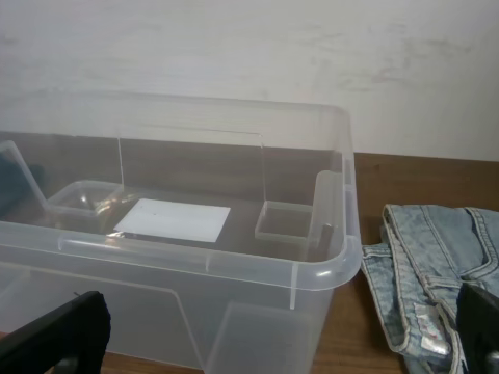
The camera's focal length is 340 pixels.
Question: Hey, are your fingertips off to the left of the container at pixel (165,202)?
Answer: No.

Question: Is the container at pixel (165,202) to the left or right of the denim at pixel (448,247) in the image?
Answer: Left.

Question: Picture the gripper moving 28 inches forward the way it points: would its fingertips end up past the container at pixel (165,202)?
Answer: Yes.

